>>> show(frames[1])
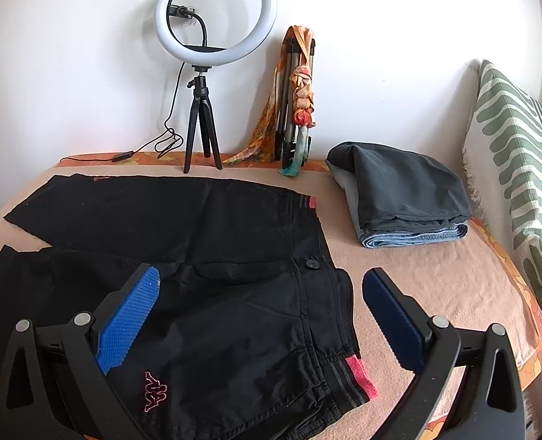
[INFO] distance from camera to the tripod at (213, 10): 387 mm
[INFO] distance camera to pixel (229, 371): 196 mm
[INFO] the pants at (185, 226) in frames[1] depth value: 358 mm
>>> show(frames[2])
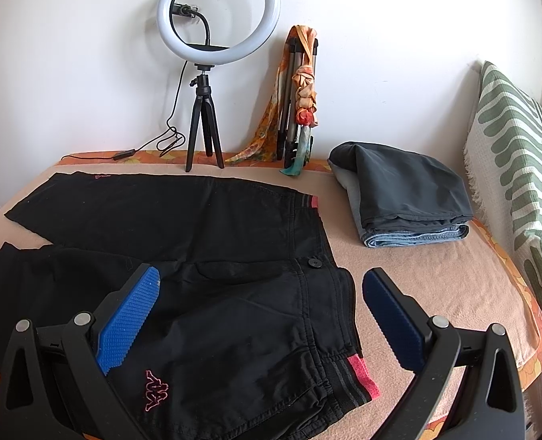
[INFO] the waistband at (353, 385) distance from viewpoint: 182 mm
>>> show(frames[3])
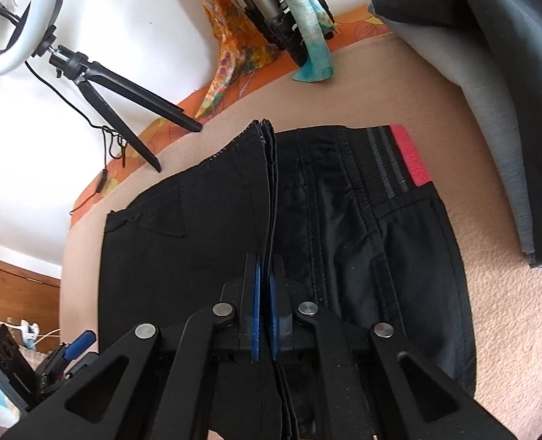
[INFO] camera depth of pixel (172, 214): 233 mm
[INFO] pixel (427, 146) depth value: 142 mm
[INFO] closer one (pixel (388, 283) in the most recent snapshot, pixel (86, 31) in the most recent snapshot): Pixel (388, 283) in the most recent snapshot
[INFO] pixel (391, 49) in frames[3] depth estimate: 173 mm
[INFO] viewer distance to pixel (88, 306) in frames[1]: 215 mm
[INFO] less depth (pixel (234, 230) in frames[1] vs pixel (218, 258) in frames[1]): Pixel (218, 258) in frames[1]
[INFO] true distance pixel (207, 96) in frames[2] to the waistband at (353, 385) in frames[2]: 525 mm
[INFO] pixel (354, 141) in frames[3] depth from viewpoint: 144 mm
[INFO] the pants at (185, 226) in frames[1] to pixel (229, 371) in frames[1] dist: 230 mm
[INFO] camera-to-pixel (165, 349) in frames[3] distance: 66 mm
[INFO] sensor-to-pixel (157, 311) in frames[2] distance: 231 mm
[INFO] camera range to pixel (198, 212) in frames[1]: 389 mm
